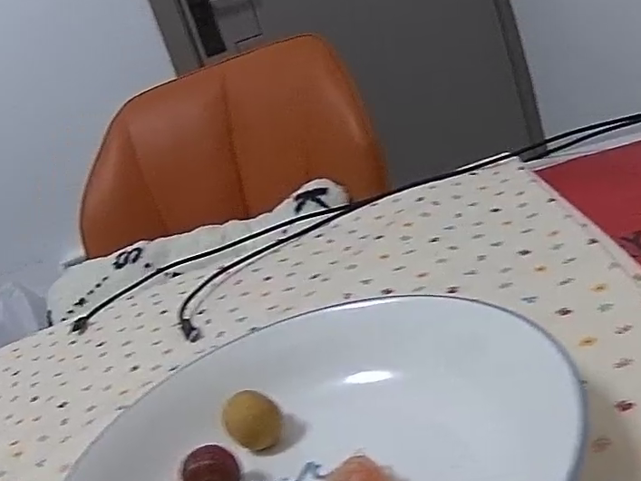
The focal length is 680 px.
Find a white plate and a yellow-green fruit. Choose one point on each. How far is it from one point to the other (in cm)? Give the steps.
White plate: pixel (450, 389), depth ~ 27.6 cm
Yellow-green fruit: pixel (253, 418), depth ~ 28.7 cm
Gap in the image plane ~ 8.3 cm
Depth gap = 28.7 - 27.6 = 1.1 cm
Distance = sqrt(gap in the image plane**2 + depth gap**2) = sqrt(8.3**2 + 1.1**2) = 8.4 cm
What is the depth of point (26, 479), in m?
0.354
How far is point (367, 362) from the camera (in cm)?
30.9
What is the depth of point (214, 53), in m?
1.580
